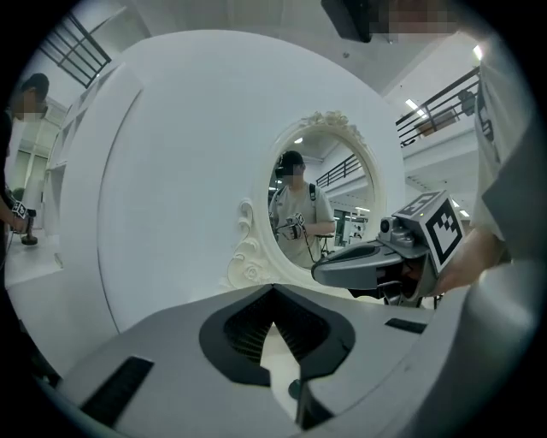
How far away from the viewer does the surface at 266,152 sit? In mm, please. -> 417 millimetres
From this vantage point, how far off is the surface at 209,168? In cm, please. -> 42.3 centimetres
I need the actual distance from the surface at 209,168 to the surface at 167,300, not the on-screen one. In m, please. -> 0.595 metres
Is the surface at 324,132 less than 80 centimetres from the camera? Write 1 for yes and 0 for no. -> 1
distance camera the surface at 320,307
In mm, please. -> 60 millimetres
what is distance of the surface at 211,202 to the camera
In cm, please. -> 42.4 centimetres
